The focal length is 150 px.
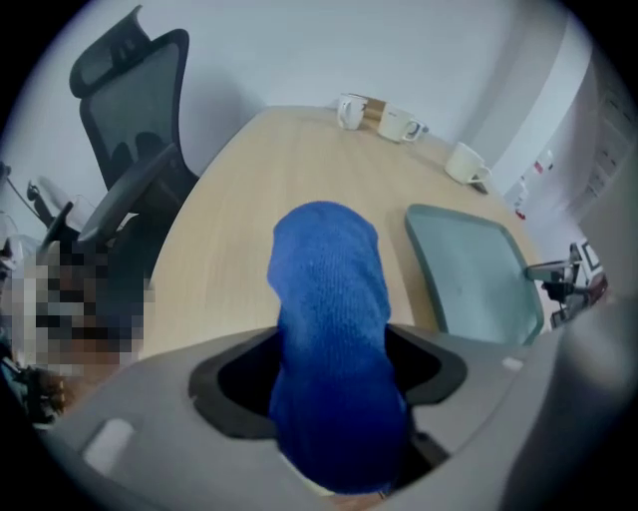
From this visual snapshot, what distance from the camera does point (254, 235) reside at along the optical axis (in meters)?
0.14

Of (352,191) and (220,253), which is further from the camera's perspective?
(352,191)

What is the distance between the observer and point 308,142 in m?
0.27

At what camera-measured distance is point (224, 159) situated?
0.682 feet

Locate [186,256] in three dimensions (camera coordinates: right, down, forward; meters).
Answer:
(-0.133, 0.004, 0.118)

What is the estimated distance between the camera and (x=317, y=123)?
0.35 metres

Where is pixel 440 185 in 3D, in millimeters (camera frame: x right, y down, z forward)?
(261, -150, 266)

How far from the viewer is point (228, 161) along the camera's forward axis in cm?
20.5

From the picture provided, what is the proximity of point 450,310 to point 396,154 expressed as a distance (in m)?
0.35

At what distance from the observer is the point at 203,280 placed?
0.361ft

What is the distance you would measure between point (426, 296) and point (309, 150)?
292mm

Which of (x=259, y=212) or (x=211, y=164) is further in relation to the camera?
(x=211, y=164)

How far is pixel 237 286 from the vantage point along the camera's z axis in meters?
0.11

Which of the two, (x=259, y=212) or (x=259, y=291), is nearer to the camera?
(x=259, y=291)

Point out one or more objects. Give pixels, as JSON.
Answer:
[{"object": "cloth", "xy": [330, 330]}]

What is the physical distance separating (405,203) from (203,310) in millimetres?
273

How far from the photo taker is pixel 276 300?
0.11 m

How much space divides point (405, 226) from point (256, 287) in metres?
0.18
